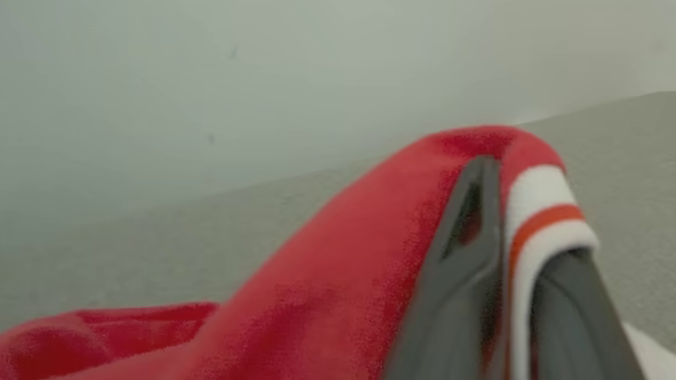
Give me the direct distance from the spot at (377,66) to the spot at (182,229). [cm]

35.0cm

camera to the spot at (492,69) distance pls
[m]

0.745m

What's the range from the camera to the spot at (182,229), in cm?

40.0cm

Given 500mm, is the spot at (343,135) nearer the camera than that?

nope

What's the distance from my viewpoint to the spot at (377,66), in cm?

67.2cm

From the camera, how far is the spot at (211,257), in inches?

14.5in

